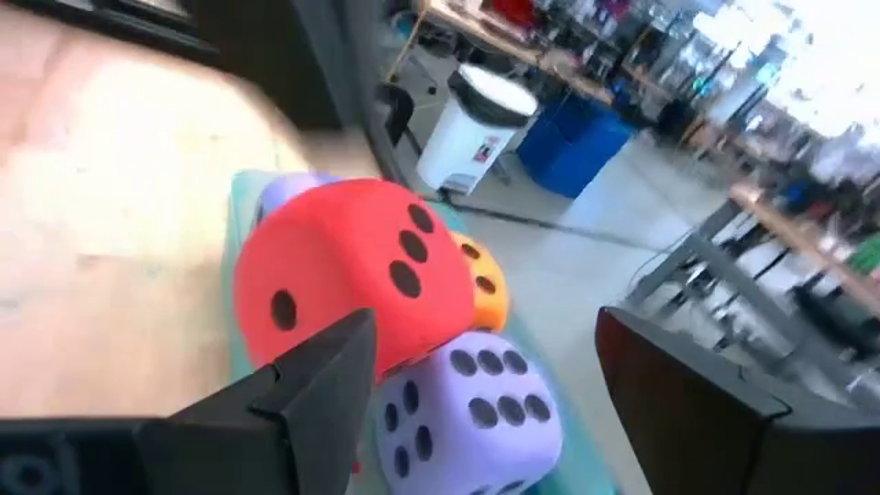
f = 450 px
Q1. Looking at the image, how far left or right of the fingertips is the red die at (349, 288) (m)?
A1. left: 0.045 meters

Q2. I'd like the distance from the camera to the red die at (349, 288). Answer in m.
A2. 0.164 meters

Q3. how far to the purple die at (468, 411) from the fingertips
Answer in m.
A3. 0.126 meters

